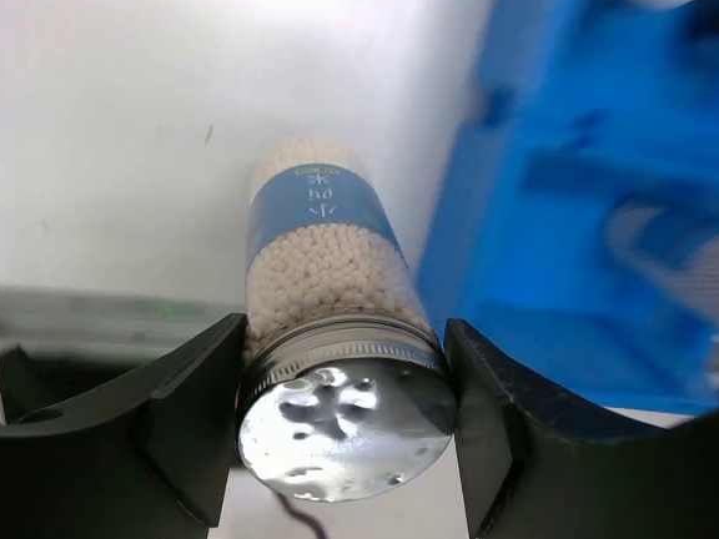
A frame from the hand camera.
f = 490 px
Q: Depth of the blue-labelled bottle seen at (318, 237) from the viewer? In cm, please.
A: 15 centimeters
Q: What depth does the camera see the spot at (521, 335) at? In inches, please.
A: 13 inches
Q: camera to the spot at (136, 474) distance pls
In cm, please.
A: 8 centimeters
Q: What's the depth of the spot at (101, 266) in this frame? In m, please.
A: 0.34 meters
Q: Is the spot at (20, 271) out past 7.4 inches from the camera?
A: Yes
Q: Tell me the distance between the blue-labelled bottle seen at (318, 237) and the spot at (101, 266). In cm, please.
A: 25 centimeters
